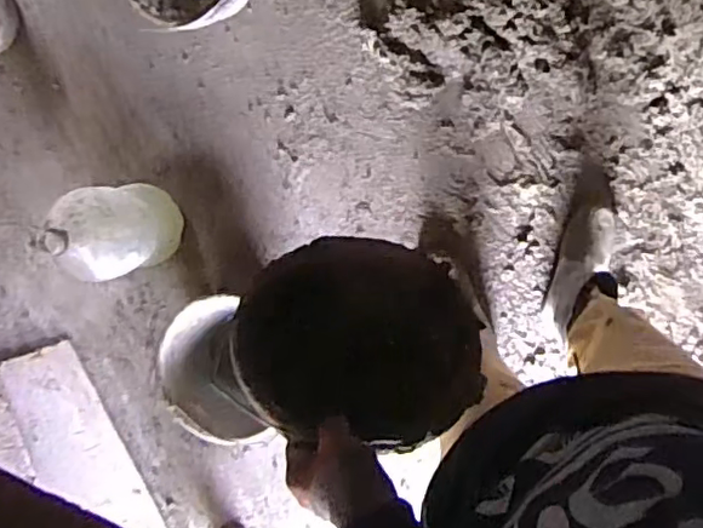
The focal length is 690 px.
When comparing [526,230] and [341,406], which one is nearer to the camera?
[341,406]

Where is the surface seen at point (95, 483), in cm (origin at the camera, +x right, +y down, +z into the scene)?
(-49.7, 43.1, 145.4)

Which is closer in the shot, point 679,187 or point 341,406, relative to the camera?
point 341,406

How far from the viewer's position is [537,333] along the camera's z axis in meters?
1.347

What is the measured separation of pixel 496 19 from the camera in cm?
123.6

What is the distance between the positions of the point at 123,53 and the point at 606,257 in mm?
1010

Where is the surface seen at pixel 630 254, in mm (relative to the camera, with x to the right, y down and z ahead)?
(551, -18, 1314)

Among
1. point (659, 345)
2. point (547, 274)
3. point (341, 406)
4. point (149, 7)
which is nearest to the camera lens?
point (341, 406)

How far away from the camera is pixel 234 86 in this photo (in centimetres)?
137.5

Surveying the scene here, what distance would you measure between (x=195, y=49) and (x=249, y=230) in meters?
0.364

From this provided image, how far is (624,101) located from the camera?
1.272m

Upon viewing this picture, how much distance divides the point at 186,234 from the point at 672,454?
1.183 metres

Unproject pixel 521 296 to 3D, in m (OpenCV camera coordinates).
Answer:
(0.339, 0.064, 1.351)

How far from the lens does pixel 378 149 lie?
1.359m

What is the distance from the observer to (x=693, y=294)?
1.303 meters

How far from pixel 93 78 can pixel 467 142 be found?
72.9 cm

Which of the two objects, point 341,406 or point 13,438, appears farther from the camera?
point 13,438

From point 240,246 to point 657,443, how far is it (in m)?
1.104

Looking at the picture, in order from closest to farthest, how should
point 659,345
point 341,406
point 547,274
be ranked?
point 341,406
point 659,345
point 547,274

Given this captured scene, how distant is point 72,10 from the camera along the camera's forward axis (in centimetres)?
139.0

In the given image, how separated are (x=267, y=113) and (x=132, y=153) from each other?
276mm

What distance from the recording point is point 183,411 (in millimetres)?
1272

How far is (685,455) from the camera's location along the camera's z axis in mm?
371
